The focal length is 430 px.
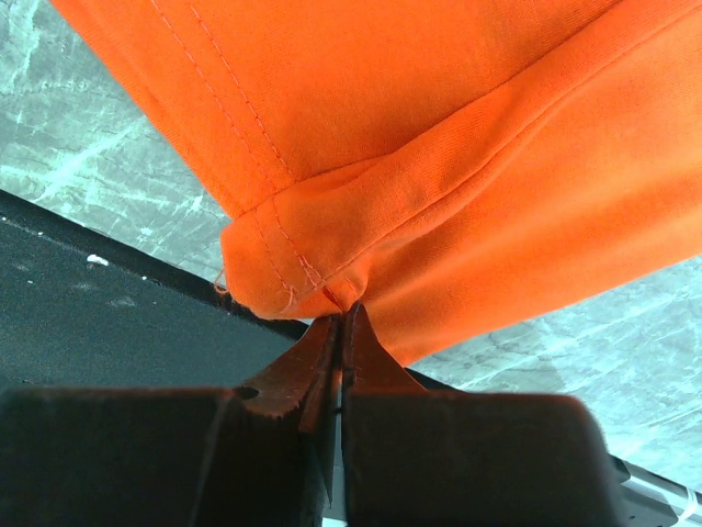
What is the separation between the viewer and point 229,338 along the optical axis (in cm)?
15.2

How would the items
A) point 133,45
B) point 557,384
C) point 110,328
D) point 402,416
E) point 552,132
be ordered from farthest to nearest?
point 557,384, point 110,328, point 552,132, point 133,45, point 402,416

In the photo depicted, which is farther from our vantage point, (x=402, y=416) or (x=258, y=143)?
(x=258, y=143)

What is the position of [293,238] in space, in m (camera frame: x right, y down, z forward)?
(-0.018, -0.006, 0.119)

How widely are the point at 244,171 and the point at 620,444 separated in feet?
0.821

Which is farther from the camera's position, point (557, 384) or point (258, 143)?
point (557, 384)

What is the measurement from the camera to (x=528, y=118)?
108 mm

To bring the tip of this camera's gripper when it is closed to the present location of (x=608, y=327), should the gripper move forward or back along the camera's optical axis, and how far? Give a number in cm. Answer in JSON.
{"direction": "forward", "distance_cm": 2.4}

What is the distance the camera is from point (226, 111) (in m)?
0.105

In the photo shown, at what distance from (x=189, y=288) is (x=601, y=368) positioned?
6.91 inches

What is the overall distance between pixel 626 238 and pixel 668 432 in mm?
163

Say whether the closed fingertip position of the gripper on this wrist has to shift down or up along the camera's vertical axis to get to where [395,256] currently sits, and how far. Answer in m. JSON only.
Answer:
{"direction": "up", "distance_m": 0.020}

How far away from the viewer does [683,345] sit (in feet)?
0.615

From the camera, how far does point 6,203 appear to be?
11.4 centimetres

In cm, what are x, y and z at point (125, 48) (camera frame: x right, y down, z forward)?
(-5.1, -4.6, 9.3)

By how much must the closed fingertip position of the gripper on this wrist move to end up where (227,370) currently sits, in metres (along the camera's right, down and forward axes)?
(-0.044, 0.022, 0.012)

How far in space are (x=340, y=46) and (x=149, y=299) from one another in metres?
0.096

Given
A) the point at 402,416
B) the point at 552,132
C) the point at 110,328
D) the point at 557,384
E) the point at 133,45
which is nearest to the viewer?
the point at 402,416

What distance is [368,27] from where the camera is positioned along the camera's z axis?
3.81 inches

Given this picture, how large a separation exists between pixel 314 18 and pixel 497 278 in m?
0.096

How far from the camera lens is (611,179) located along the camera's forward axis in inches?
4.99

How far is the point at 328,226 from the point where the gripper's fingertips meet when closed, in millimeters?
43

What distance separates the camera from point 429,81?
0.347 ft

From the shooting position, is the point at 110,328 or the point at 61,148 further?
the point at 110,328

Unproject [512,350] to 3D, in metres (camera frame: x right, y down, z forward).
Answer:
(0.063, 0.037, 0.176)

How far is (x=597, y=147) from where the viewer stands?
0.395 feet

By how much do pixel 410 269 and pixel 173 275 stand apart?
74 mm
